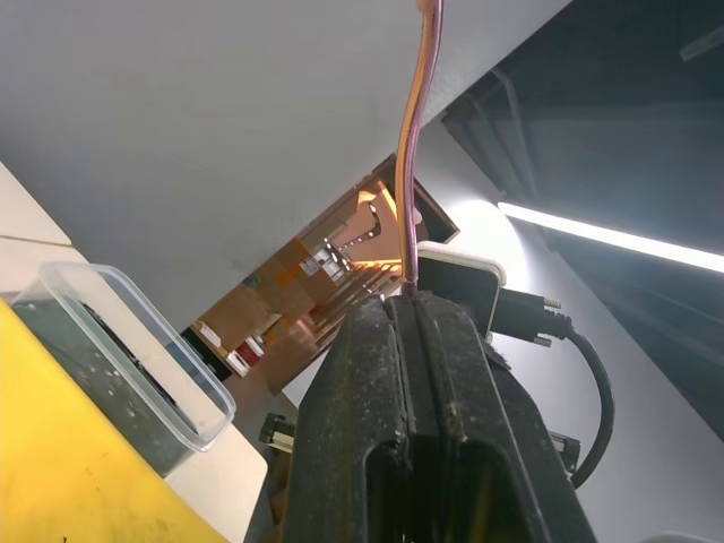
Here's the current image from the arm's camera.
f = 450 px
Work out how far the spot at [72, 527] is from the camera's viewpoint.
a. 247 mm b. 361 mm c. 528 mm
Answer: a.
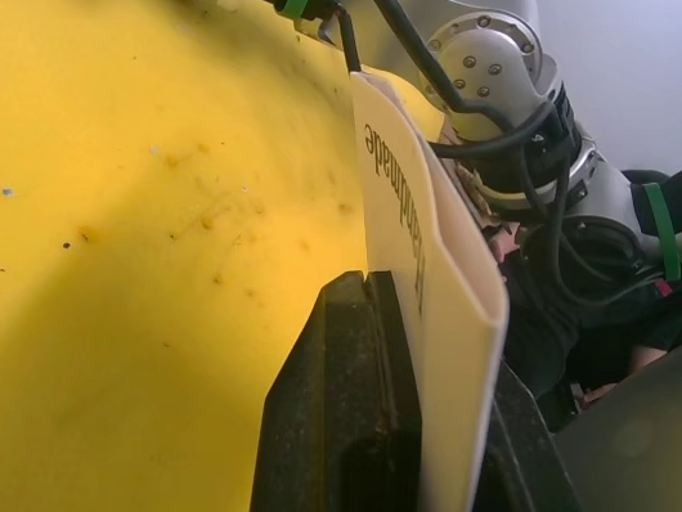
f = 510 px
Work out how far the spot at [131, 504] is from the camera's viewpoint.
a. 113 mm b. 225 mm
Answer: a.
